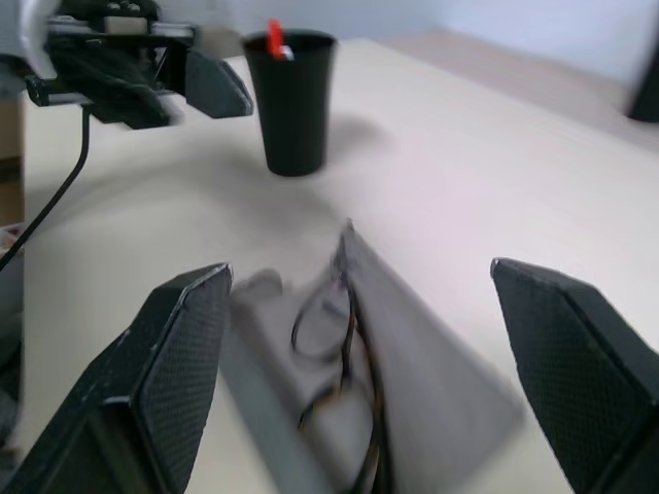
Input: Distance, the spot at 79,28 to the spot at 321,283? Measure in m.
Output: My estimate is 0.195 m.
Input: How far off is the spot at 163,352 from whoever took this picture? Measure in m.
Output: The camera is 0.063 m from the spot at 163,352.
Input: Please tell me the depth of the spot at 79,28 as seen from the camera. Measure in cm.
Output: Estimated at 18.9 cm.
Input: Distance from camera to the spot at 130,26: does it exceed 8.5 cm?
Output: Yes.
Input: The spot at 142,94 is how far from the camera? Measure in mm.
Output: 160 mm or so.
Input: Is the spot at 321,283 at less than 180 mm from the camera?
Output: No.
